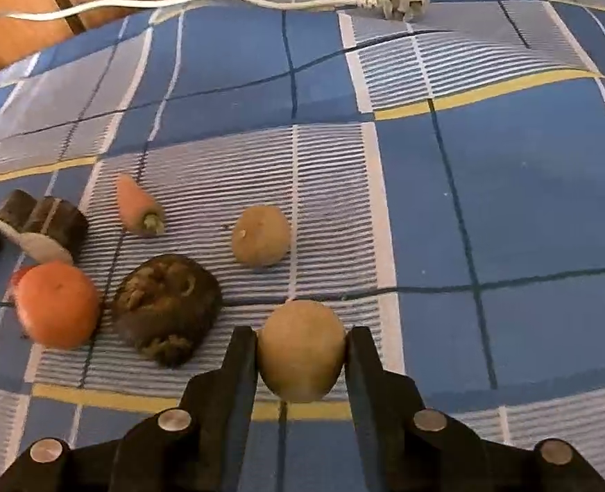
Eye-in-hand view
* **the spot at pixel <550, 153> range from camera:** 7 in.
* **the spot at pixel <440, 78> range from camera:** 8 in.
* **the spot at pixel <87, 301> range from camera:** 7 in.
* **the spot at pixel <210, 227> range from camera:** 8 in.
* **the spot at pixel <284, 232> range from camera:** 7 in.
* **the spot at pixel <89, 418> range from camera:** 6 in.
